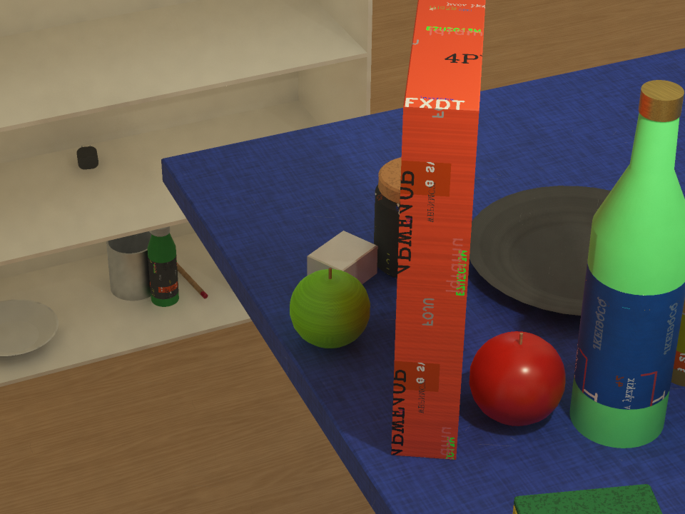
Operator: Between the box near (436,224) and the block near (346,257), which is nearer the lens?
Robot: the box
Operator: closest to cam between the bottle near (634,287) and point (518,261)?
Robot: the bottle near (634,287)
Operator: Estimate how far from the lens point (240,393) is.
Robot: 2.36 m
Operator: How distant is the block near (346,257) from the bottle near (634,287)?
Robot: 0.32 m
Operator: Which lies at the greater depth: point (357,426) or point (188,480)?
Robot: point (188,480)
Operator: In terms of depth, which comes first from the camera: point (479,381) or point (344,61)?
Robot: point (479,381)
